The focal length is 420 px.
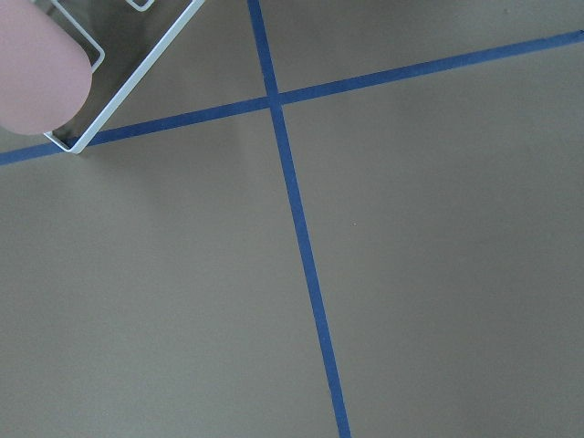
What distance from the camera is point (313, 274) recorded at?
0.365 meters

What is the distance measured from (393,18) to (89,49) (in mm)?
255

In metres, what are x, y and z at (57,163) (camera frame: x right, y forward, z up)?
(-0.199, 0.359, 0.049)

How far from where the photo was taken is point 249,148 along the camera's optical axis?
1.182 ft

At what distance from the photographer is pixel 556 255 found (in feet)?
1.197

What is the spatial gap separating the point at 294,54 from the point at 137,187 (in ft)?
0.571

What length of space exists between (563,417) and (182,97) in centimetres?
43.2

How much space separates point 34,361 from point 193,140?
0.236 metres

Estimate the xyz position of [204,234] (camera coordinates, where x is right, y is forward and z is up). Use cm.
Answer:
(-7.5, 36.3, -1.1)

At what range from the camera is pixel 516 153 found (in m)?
0.362

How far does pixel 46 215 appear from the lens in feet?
1.183

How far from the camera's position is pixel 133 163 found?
1.181 feet

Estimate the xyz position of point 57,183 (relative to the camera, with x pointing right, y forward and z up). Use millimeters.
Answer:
(-199, 360, 32)

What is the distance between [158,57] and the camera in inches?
13.99

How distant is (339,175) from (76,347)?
27.1 centimetres

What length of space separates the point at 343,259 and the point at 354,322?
0.056 meters

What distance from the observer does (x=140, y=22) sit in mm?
353

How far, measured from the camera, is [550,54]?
0.358 m
